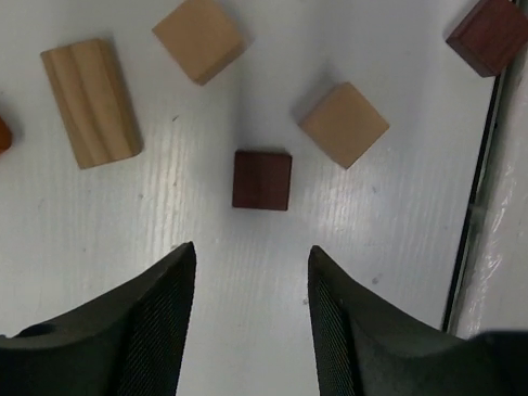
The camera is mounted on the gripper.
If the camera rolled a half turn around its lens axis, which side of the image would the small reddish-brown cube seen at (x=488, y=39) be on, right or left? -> Left
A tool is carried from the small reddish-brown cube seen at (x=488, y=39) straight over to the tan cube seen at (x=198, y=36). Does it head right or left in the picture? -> Left
